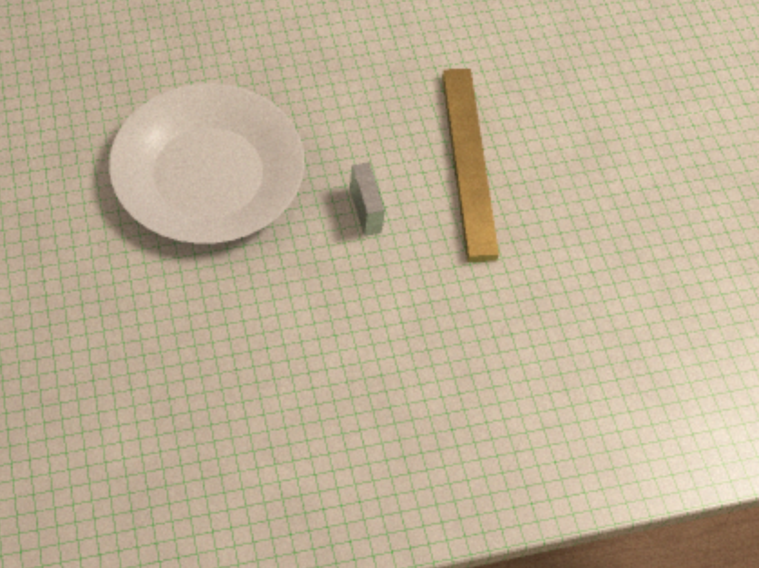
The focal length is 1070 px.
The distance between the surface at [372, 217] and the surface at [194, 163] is 0.200 m.
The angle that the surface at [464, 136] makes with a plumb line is 90 deg.
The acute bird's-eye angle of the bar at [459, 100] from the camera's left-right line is 85 deg.
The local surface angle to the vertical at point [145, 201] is 63 deg.
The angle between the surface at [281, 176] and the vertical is 62 deg.
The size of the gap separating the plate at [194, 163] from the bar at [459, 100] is 0.157 m.
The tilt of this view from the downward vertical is 30 deg.
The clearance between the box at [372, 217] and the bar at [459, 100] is 0.083 m.
